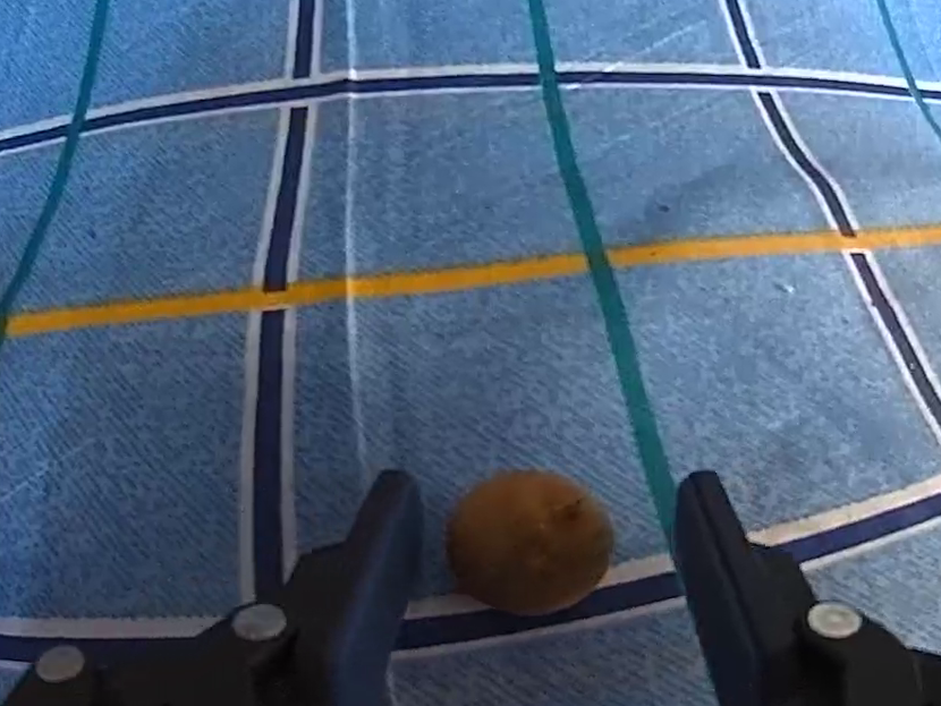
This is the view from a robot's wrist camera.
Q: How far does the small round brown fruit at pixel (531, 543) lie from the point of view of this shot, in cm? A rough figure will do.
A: 11 cm
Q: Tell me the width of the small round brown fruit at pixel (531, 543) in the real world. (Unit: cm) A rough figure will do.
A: 3 cm
